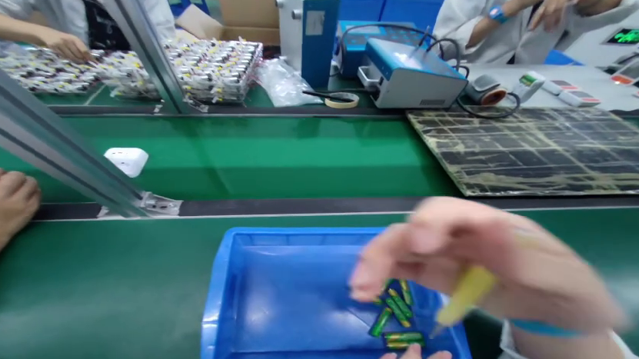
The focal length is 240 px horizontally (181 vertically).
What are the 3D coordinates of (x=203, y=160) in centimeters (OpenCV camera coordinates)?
(-35.9, -7.3, 73.1)

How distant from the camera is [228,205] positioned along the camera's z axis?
1.288ft

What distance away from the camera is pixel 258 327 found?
0.858 ft

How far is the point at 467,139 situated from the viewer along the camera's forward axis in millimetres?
542

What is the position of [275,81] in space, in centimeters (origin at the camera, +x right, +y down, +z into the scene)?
(-11.6, -32.4, 64.5)

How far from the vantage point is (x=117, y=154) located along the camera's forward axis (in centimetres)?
42.4

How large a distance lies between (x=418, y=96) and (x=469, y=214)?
22.91 inches

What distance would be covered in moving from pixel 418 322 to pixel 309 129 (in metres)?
0.709

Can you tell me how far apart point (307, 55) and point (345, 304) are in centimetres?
68.3

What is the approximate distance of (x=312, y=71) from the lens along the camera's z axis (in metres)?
0.654

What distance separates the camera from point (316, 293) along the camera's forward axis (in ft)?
0.943

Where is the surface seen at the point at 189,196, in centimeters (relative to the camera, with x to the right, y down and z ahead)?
(-46.0, 8.2, 81.5)

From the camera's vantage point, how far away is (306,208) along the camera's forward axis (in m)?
0.398

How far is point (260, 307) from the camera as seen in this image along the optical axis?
27.5 cm

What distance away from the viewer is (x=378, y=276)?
0.096 m
